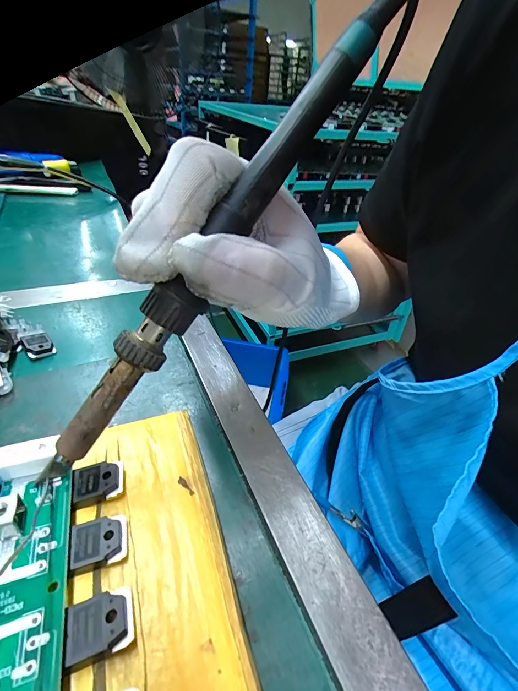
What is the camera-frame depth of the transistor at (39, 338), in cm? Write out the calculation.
Opposite edges: (21, 320), (46, 358)
Actual size parallel to the image plane ≈ 3.0 cm
Apparent size = √((46 − 21)² + (358 − 320)²) = 45 px
Focal length ≈ 350 px
Distance from the camera = focal length × actual size / apparent size = 350 × 3.0 / 45 = 23.3 cm
